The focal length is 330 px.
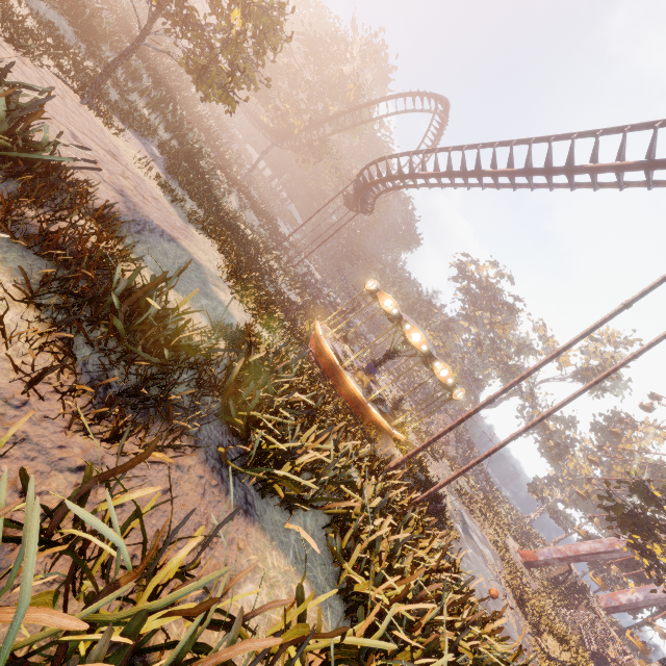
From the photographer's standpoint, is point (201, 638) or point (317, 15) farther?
point (317, 15)

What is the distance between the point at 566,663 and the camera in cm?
1859

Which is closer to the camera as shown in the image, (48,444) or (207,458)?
(48,444)

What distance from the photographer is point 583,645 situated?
27.6m

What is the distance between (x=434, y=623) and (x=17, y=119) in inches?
347

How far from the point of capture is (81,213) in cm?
548

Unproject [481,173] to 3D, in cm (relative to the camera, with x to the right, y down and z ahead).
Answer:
(762, -821, 1711)

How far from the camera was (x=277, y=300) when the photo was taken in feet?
64.7

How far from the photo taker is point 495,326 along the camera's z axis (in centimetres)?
5606

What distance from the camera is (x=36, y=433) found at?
278 centimetres

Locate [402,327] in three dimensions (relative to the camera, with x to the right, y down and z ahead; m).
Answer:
(3.05, -0.25, 14.67)

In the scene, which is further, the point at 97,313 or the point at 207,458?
the point at 207,458

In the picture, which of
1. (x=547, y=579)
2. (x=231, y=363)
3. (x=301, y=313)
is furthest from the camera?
(x=547, y=579)

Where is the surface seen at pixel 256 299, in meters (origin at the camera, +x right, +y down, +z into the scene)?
(-2.51, -1.11, 10.91)

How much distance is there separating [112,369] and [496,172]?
730 inches

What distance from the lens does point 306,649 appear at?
3.04 metres

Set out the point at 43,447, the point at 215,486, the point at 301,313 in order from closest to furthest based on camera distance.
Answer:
the point at 43,447
the point at 215,486
the point at 301,313

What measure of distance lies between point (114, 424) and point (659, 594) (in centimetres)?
5185

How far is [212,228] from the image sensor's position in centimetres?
1168

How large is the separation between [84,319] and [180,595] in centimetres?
310

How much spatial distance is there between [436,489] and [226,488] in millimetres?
7989

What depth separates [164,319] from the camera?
15.8ft

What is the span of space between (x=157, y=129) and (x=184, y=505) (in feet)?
53.7
